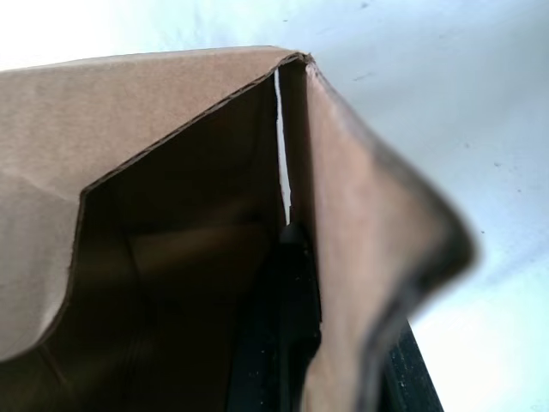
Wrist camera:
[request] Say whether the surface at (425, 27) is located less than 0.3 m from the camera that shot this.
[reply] yes
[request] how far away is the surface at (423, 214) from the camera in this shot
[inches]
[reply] approx. 2.6 in
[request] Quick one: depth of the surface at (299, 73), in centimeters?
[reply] approx. 6.6 cm
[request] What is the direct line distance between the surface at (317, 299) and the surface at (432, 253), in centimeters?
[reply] approx. 2.7 cm
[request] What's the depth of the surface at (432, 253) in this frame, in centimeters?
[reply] approx. 7.1 cm
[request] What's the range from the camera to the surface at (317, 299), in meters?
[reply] approx. 0.066 m
